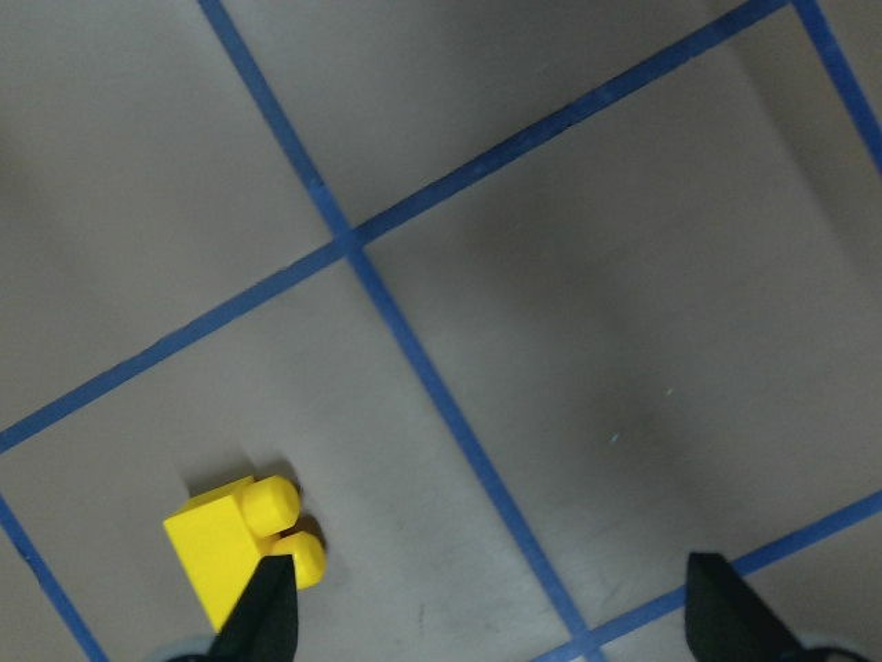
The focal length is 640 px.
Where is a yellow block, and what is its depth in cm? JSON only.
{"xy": [228, 527], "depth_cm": 30.3}
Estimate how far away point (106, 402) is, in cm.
33.0
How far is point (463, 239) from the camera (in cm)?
31.0
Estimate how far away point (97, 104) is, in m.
0.31
